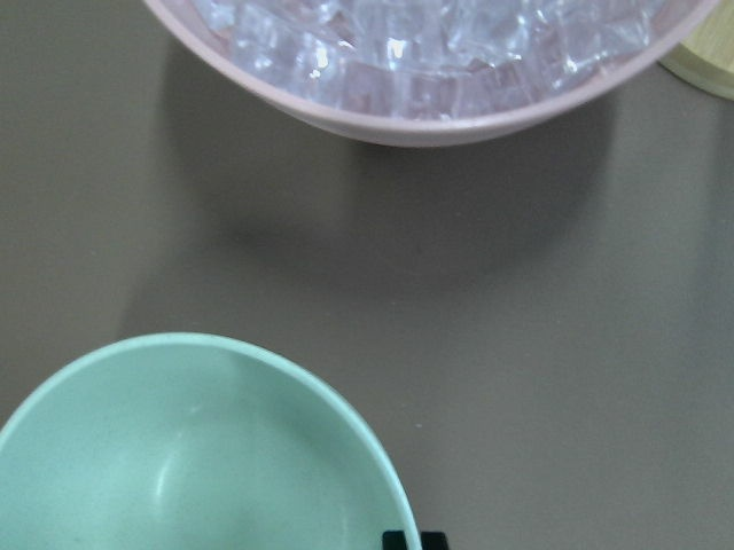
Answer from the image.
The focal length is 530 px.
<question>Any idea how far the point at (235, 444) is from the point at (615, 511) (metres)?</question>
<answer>Roughly 0.152 metres</answer>
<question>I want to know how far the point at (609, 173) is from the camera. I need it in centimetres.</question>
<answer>Roughly 22.2 centimetres</answer>
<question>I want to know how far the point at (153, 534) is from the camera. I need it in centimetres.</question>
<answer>Roughly 18.9 centimetres</answer>
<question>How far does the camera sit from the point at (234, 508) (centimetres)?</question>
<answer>Roughly 19.3 centimetres</answer>
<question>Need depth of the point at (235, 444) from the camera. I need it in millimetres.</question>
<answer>Roughly 193 millimetres</answer>
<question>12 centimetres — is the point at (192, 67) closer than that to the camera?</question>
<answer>No</answer>
